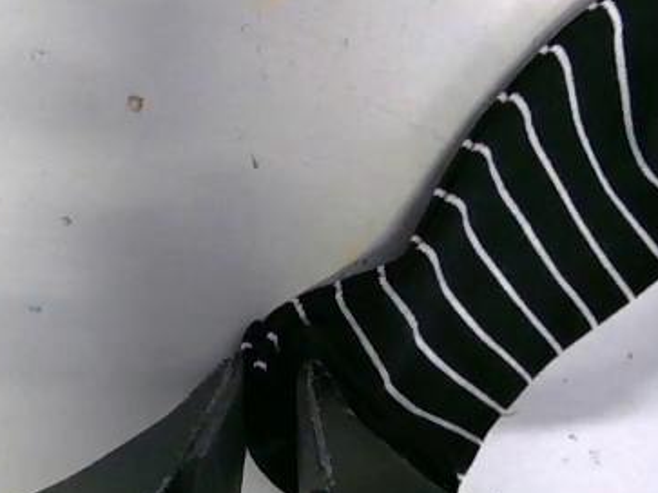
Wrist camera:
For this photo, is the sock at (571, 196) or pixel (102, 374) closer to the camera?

pixel (102, 374)

